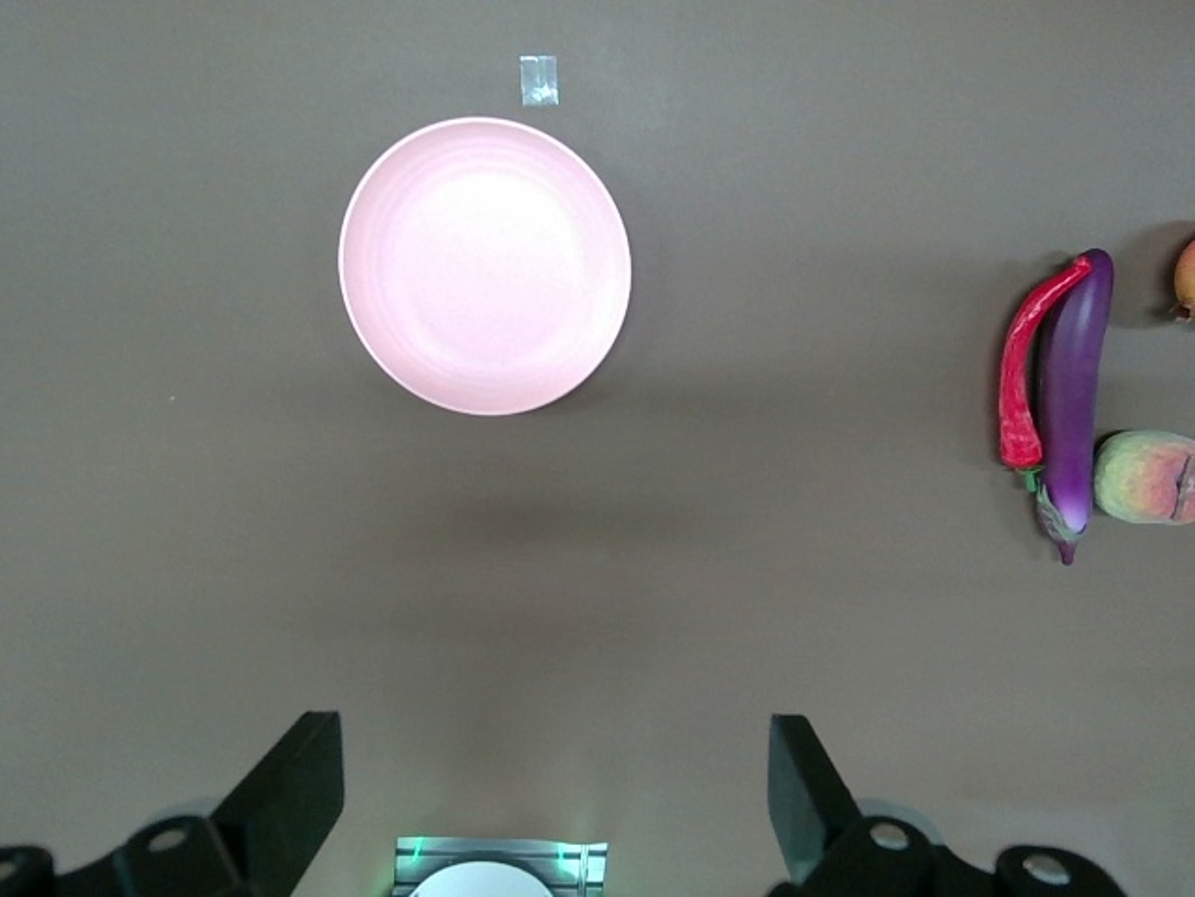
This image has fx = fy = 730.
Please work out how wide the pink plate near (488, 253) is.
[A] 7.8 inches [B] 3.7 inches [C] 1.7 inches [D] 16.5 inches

[A] 7.8 inches

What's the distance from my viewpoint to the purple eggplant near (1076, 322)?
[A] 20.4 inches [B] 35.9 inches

[A] 20.4 inches

